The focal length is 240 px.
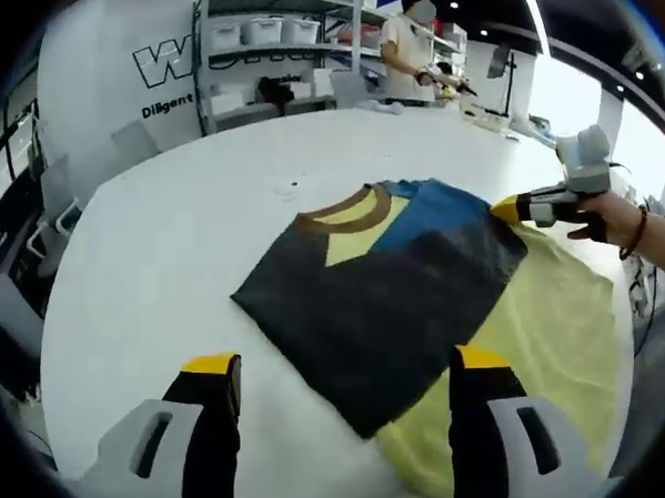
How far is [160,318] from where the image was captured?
17.1 centimetres

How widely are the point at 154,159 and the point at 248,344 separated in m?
0.758

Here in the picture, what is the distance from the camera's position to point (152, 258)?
0.230 meters

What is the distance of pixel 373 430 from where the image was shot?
111 mm

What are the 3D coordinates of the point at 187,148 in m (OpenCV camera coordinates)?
(-0.471, -0.323, 0.602)

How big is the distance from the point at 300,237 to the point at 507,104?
2310 mm

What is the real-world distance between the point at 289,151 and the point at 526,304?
0.501 metres

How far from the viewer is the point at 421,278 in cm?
20.2

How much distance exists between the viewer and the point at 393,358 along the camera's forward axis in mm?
145

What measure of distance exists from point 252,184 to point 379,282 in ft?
0.879

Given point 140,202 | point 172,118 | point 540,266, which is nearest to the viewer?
point 540,266

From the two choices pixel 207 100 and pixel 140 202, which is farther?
pixel 207 100

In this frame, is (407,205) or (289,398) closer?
(289,398)

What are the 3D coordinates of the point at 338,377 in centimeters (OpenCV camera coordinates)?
(0.3, 8.4, 13.7)

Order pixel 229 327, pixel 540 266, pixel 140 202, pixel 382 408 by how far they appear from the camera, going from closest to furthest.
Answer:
1. pixel 382 408
2. pixel 229 327
3. pixel 540 266
4. pixel 140 202

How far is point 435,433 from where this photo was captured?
0.347 ft

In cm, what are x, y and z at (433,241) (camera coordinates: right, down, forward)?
(11.1, -0.9, 24.2)

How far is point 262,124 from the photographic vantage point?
733 millimetres

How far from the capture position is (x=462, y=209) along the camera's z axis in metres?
0.295

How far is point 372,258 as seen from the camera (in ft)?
0.734

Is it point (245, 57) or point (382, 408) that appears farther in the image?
point (245, 57)

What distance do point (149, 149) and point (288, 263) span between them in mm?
1816

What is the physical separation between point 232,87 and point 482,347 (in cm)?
223.1
